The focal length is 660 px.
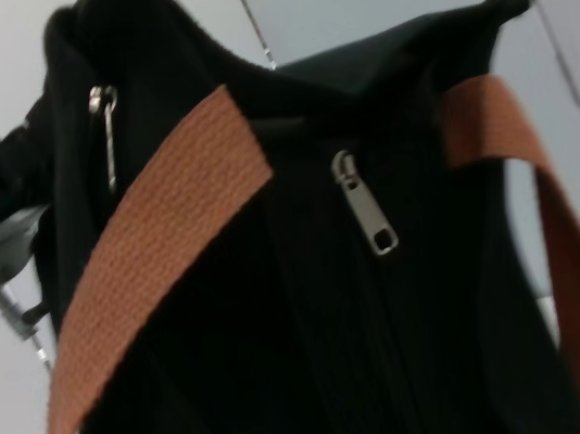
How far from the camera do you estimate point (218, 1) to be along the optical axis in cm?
79.6

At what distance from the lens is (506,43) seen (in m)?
0.516

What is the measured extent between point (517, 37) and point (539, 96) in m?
0.049

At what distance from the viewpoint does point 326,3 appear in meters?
0.667

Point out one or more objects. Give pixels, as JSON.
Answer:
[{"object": "zipper", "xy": [367, 212]}, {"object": "bag", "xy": [449, 311]}]

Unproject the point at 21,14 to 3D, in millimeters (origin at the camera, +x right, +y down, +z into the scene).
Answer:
(-282, -213, 708)

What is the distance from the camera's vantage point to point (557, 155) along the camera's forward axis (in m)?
0.514

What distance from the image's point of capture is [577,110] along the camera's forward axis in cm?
48.7

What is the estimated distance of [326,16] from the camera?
674 mm

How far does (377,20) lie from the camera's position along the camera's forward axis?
62.0cm

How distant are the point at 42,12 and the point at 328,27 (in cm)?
30.5

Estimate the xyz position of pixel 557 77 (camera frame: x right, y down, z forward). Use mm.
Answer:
(201, -105, 491)

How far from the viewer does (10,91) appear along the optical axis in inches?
27.45

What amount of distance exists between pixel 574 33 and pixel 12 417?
0.623 metres
